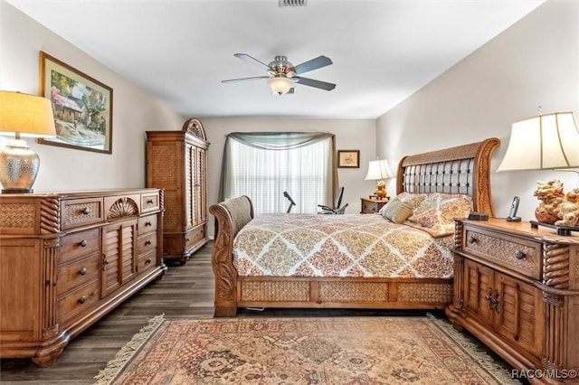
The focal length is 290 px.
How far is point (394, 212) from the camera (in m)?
3.023
